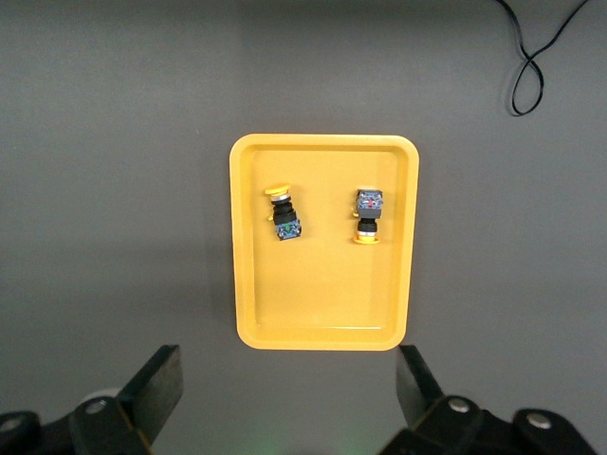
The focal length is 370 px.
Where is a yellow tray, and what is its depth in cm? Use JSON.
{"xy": [319, 289], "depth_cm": 58.9}
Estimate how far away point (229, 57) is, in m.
0.511
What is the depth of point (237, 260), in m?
0.556
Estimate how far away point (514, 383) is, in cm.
62.1
